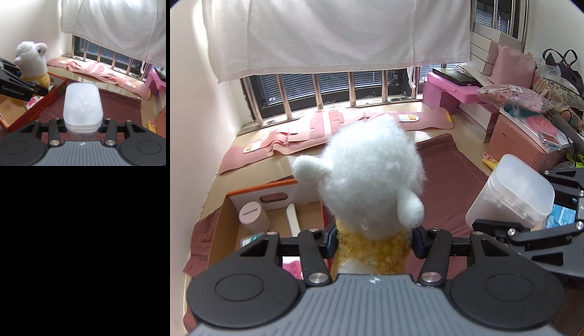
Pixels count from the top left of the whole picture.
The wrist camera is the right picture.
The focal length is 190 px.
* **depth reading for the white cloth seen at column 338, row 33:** 484 mm.
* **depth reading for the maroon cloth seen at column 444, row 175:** 452 mm.
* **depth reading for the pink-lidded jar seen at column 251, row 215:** 317 mm.
